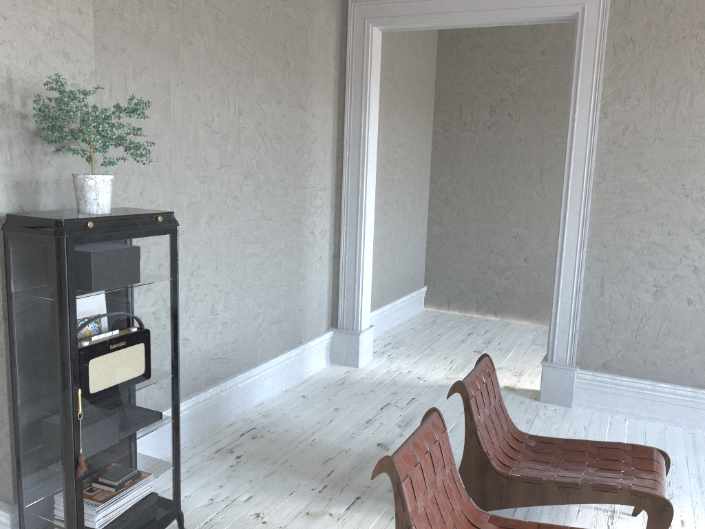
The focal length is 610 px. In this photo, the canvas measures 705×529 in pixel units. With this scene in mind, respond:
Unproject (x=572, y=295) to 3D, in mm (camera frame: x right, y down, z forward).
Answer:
(1392, 225, 4384)

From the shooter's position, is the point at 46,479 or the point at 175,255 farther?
the point at 175,255

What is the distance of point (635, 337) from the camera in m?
4.27

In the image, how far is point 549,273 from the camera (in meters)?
6.77

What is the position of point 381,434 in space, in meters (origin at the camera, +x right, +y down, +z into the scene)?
(0.01, 1.08, 3.88)

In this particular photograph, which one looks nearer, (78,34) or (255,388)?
(78,34)

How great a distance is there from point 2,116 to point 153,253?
0.72 m

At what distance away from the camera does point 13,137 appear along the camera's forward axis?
2.28m

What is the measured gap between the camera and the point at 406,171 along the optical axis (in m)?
6.50

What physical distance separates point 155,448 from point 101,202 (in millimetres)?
1041

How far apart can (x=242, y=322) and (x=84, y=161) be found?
5.70 ft

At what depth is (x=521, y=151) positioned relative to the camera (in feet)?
22.1

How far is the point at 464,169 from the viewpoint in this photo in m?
7.01

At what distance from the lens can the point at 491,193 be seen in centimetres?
692

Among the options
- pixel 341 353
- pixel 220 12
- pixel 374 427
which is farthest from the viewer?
pixel 341 353

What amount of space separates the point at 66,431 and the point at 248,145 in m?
2.26

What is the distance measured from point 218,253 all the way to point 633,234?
2.78 meters

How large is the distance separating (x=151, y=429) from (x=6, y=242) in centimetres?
92

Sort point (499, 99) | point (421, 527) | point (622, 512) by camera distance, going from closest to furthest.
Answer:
1. point (421, 527)
2. point (622, 512)
3. point (499, 99)

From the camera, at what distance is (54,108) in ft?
7.94

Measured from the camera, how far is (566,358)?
14.6 feet

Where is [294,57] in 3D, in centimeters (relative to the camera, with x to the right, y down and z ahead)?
(-60, -146, 431)

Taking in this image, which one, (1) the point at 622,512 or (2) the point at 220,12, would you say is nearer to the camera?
(1) the point at 622,512
